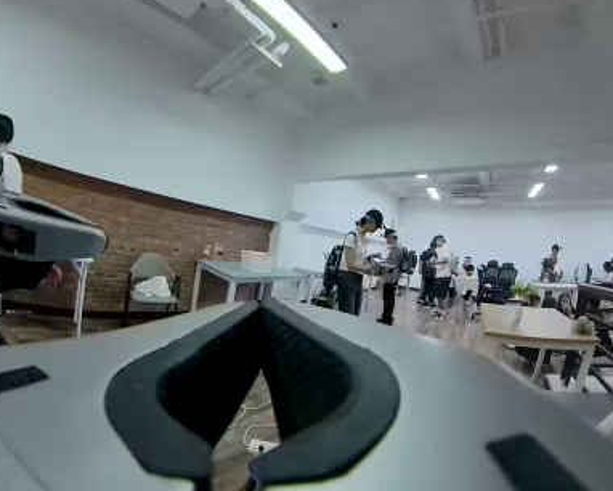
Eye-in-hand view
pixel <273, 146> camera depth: 3.41 m
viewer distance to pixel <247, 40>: 1.48 m
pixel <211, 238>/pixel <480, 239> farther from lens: Pixel <480, 239>
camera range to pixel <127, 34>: 1.46 m
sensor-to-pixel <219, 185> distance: 2.83 m
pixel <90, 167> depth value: 1.65 m
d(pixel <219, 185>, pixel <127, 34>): 2.10 m
